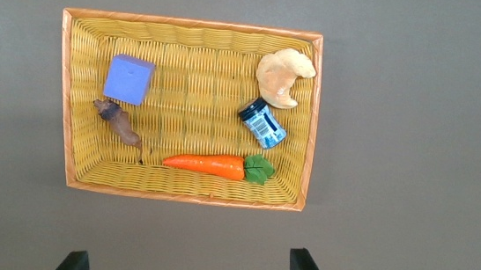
To line the carrot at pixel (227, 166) up horizontally with the purple cube at pixel (129, 74) in the image, which way should it slide, left or right?
left
If you nudge a selection box from the carrot to the purple cube at pixel (129, 74) on this image using arrow keys, do you press left or right?
left
Sliding a ruler held flat across the picture from its top edge downward, which of the carrot or the purple cube at pixel (129, 74) does the ruler reach first?
the purple cube
